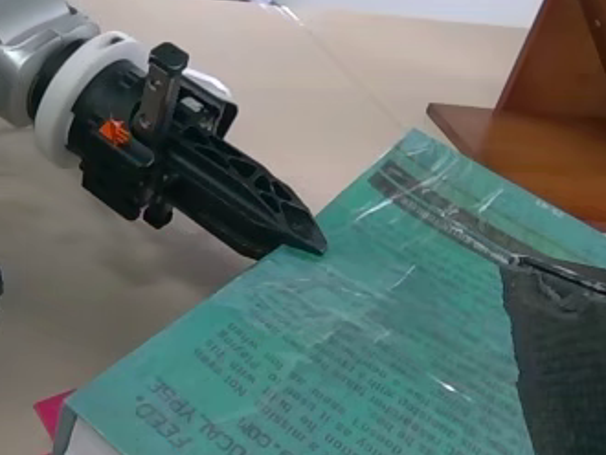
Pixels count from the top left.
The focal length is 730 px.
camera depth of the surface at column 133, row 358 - 22.4 cm
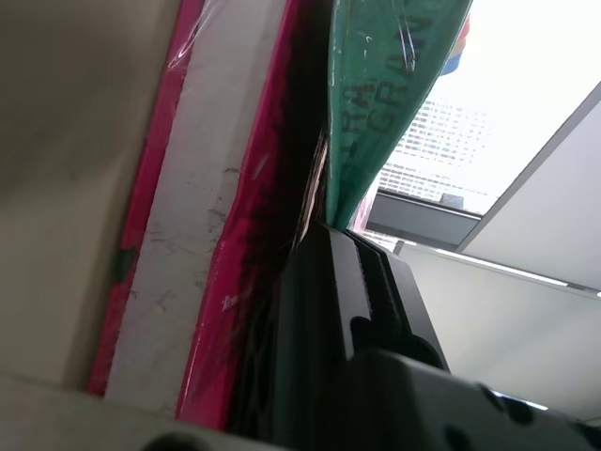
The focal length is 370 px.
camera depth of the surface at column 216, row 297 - 9.0 cm
